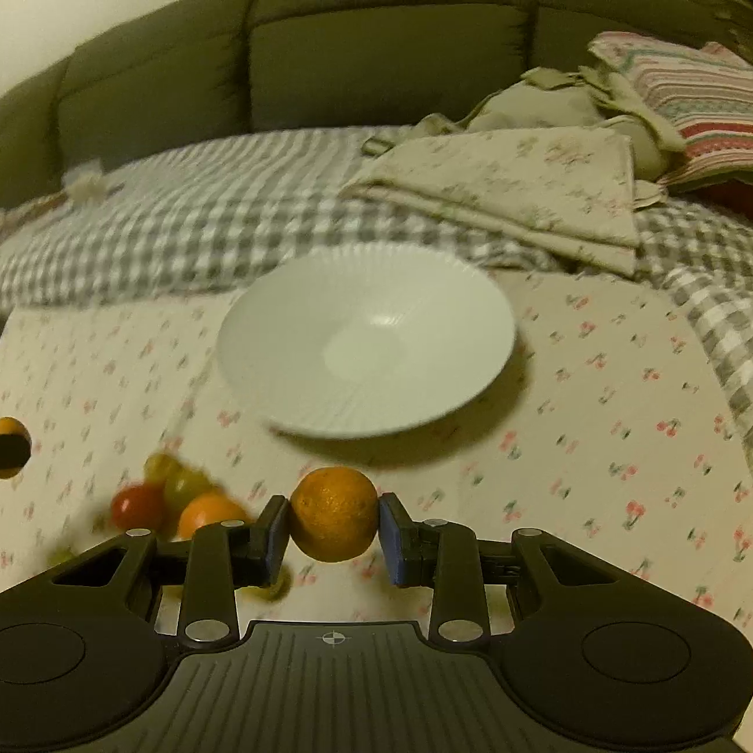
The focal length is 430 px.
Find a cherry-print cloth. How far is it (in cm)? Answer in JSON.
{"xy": [602, 438], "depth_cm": 23.7}
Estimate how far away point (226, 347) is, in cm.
30.5
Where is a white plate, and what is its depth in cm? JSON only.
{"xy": [370, 338], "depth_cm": 33.8}
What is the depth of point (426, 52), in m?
0.594
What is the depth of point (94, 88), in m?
0.761
